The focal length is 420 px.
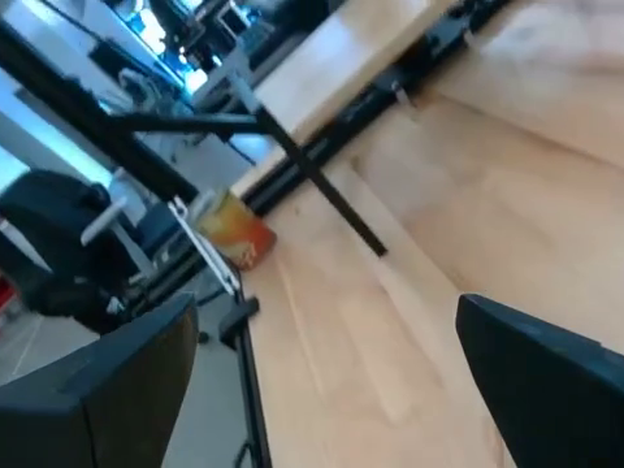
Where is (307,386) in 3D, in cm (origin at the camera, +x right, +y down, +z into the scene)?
(-0.4, 13.0, 35.7)

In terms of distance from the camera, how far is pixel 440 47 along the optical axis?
556 millimetres

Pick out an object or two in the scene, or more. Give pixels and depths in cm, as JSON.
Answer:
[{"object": "orange can", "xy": [233, 228], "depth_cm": 50.2}]

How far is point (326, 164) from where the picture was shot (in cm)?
59.0

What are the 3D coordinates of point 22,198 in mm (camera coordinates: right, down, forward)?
(-1132, -140, 1591)

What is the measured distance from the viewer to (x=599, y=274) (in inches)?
10.35

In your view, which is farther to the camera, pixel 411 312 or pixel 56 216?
pixel 56 216

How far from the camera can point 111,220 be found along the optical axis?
1.763 metres

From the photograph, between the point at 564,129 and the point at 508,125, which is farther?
the point at 508,125

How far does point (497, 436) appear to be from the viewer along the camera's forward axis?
24.2 centimetres

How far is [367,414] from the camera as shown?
0.996ft

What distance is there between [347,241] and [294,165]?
0.195m

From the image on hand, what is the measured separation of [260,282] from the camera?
1.666 feet

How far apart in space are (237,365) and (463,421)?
9.75 inches

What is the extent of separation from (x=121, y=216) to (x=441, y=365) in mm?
1806

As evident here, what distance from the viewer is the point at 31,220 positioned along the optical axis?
1.579 m

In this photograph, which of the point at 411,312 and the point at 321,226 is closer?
the point at 411,312

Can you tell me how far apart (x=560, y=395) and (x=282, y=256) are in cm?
44.6
